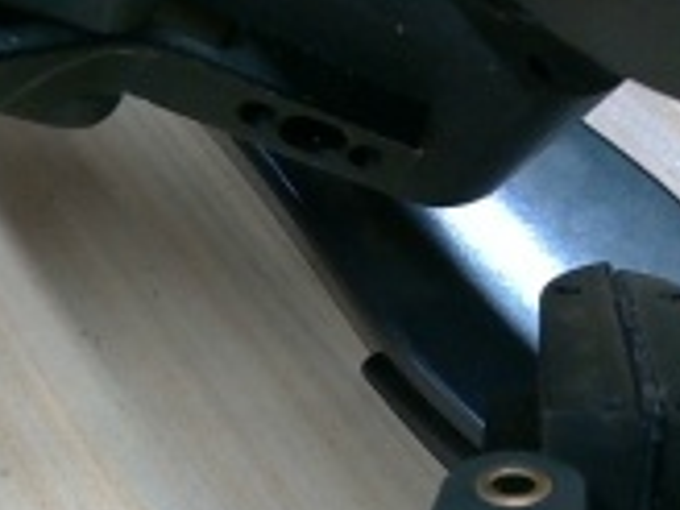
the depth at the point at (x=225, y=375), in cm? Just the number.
13.5

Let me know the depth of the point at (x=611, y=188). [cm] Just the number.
12.6

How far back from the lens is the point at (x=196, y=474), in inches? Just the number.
5.0

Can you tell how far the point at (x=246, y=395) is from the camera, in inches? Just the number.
5.2

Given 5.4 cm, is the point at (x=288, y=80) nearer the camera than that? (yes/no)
no

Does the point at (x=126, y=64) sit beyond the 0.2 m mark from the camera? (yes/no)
no

